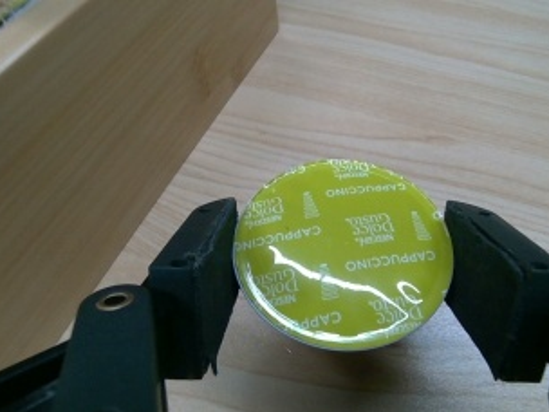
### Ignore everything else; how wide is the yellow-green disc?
4.8 cm.

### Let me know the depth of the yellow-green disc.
8.6 cm.

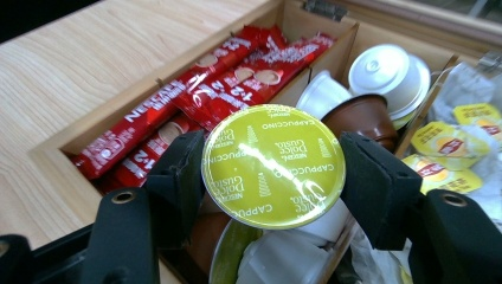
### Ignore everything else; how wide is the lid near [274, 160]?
4.9 cm.

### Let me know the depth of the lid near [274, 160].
8.7 cm.

